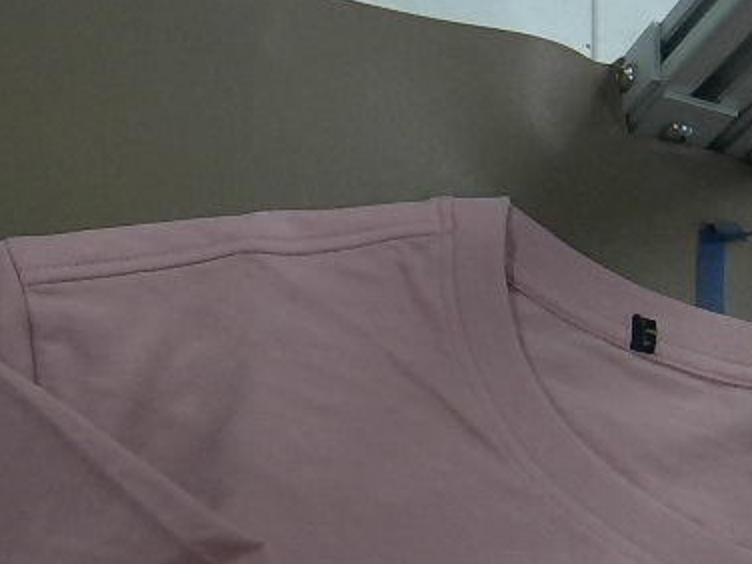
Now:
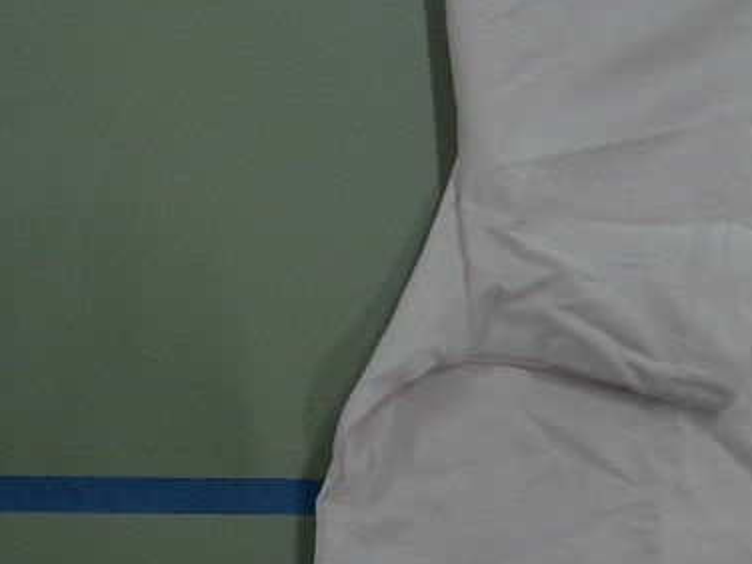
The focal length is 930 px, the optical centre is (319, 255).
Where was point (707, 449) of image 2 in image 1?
out of view
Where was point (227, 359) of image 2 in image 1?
out of view
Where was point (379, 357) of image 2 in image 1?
out of view
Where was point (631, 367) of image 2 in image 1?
out of view
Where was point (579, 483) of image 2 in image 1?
out of view
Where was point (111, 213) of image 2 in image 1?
out of view
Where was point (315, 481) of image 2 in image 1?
out of view
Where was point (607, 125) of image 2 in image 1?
out of view
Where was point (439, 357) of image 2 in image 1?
out of view
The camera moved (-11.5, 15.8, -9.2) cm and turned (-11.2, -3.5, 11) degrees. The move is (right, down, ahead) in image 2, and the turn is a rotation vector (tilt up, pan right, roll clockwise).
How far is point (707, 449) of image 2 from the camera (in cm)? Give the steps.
Match in image 1: out of view, so can't triangulate
Depth by eye ~ 27.9 cm
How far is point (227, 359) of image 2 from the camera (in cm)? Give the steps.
Match in image 1: out of view, so can't triangulate
Depth by eye ~ 27.7 cm
